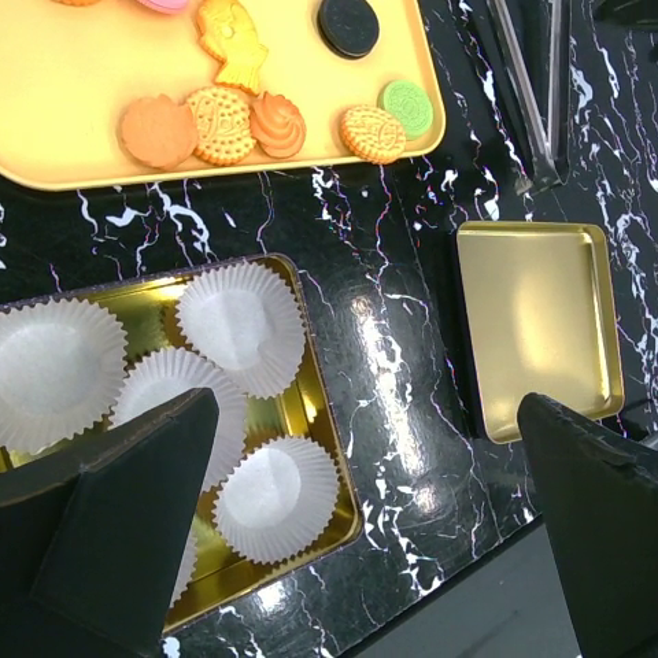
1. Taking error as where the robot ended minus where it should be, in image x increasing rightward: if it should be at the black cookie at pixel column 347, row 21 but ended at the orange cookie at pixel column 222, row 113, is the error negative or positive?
Negative
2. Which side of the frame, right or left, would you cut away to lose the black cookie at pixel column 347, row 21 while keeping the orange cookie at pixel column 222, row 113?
Right
